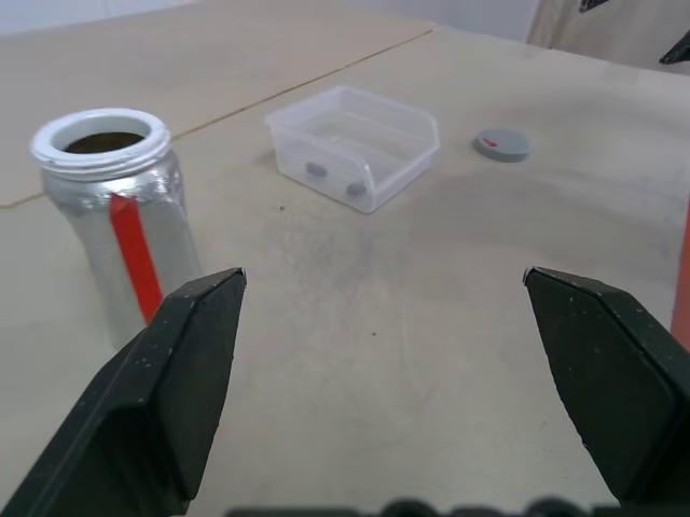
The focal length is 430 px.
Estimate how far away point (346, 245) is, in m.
0.276
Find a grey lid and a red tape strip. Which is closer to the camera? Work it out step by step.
Grey lid: pixel (499, 144), depth ≈ 37.5 cm
Red tape strip: pixel (125, 220), depth ≈ 15.5 cm
Depths: 15.5 < 37.5
Closer to the camera: red tape strip
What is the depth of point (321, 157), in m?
0.298
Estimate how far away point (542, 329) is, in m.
0.093
